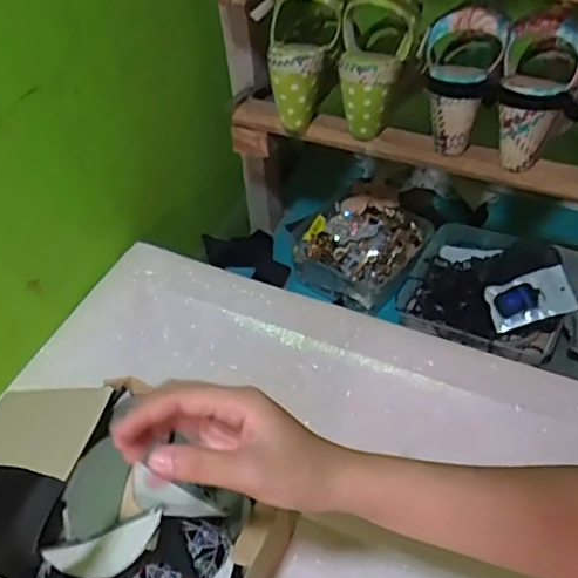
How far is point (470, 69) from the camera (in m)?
0.640
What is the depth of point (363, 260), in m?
0.897
